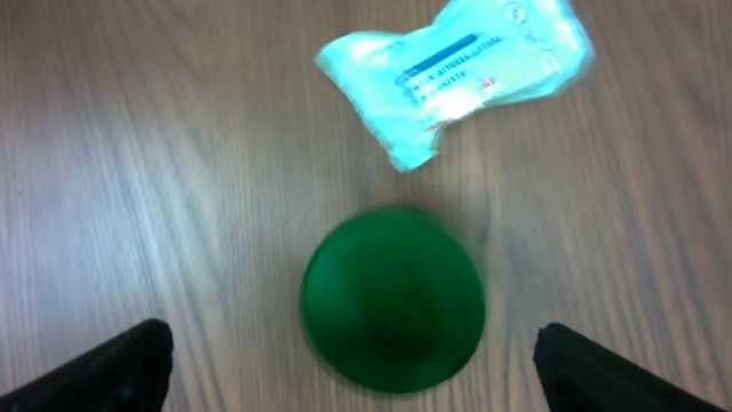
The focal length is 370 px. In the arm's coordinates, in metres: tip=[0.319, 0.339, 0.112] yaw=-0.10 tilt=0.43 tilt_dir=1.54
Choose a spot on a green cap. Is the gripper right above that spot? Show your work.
Green cap: pixel (392, 300)
Where the gripper would land: (365, 306)
Offset right in the picture ≈ 0.009 m
Offset up in the picture ≈ 0.002 m
Picture right, in the arm's axes = (cos(yaw), sin(yaw)) = (cos(-0.10), sin(-0.10)) = (0.995, -0.100)
Picture up, in the arm's axes = (-sin(yaw), cos(yaw)) = (0.100, 0.995)
Move = offset right × picture right + offset up × picture up = 0.009 × (0.995, -0.100) + 0.002 × (0.100, 0.995) = (0.009, 0.001) m
Target = tip + move = (0.319, 0.339) + (0.009, 0.001) = (0.328, 0.340) m
Distance to move = √(0.009² + 0.001²) = 0.009 m
Lined up (within 0.02 m)? 0.009 < 0.02, so yes
